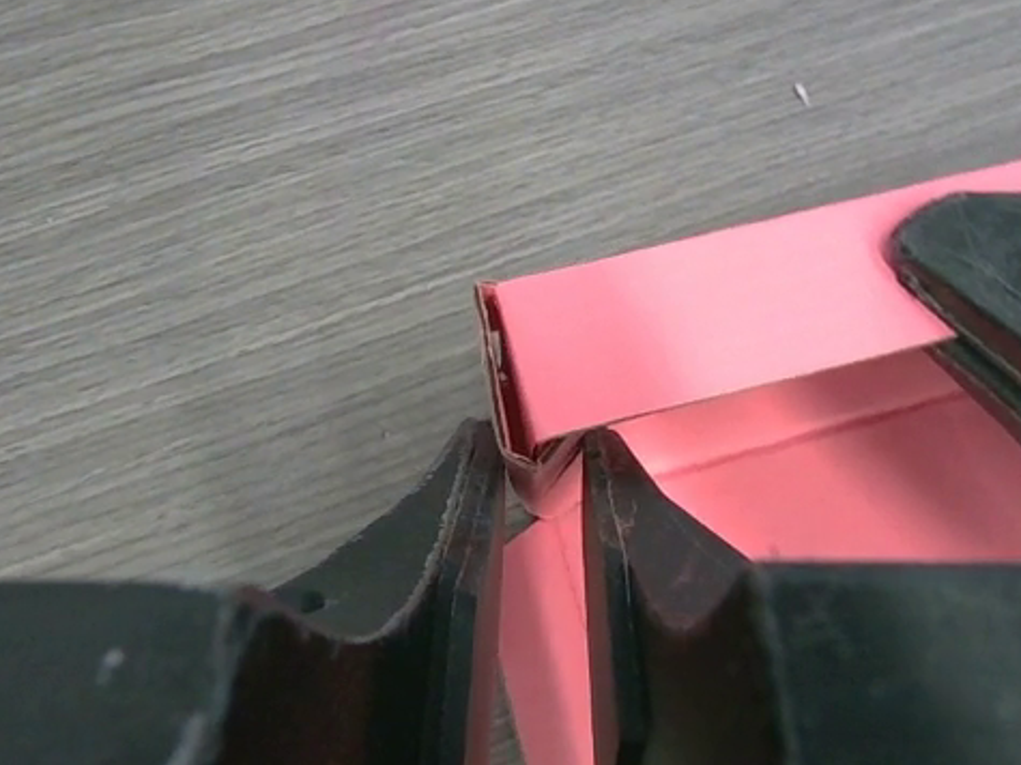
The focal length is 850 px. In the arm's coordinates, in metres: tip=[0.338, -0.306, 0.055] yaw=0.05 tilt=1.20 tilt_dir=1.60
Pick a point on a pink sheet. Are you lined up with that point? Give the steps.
Pink sheet: at (800, 424)
Where the gripper would land if lowered vertically: (541, 451)
Gap right in the image ≈ 0.061 m
Gap up in the image ≈ 0.014 m
Image right, in the arm's axes = (cos(yaw), sin(yaw)) = (cos(0.05), sin(0.05)) = (0.999, 0.050)
Image up, in the arm's axes = (-sin(yaw), cos(yaw)) = (-0.050, 0.999)
Move = gap right × image right + gap up × image up = 0.061 × (0.999, 0.050) + 0.014 × (-0.050, 0.999) = (0.060, 0.017) m
Goal = tip + move = (0.338, -0.306) + (0.060, 0.017) = (0.398, -0.289) m
Length of the move = √(0.060² + 0.017²) = 0.062 m
Lined up (within 0.02 m)? 0.062 ≥ 0.02, so no
